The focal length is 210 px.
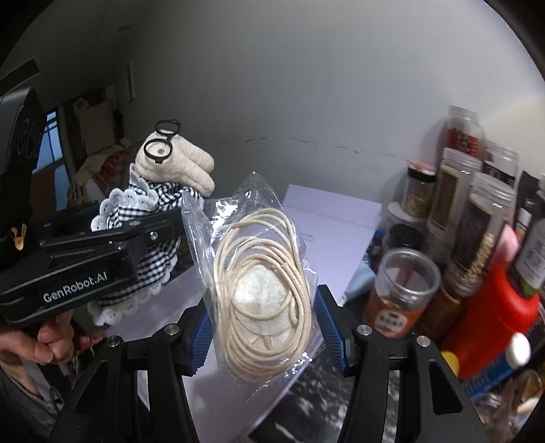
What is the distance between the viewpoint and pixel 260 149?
1.903 feet

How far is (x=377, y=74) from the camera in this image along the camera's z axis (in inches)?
10.60

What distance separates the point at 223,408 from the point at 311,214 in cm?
39.1

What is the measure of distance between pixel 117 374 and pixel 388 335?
11.66 inches

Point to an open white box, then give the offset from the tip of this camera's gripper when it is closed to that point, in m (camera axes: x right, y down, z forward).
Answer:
(327, 222), offset (0.116, -0.058, 0.281)

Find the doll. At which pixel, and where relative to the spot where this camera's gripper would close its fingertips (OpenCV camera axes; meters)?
(177, 167), offset (-0.061, -0.079, -0.006)

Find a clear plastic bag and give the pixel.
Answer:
(262, 283)

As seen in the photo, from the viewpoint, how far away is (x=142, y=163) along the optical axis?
0.111 metres

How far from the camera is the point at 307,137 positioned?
45.8cm

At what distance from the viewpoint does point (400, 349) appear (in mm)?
62

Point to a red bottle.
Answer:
(494, 314)

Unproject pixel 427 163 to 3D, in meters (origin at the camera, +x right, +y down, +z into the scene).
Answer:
(0.290, -0.127, 0.287)

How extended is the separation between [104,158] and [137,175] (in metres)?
2.026

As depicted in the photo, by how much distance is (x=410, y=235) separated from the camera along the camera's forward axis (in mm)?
266

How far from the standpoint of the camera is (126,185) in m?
0.594

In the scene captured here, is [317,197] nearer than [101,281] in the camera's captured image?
No

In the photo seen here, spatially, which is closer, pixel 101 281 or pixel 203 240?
pixel 101 281

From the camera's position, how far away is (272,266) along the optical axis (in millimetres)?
110

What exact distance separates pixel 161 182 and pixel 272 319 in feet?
0.356

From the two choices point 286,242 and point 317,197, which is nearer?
point 286,242

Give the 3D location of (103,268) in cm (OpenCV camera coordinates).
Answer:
(-6.7, 1.4, 6.5)
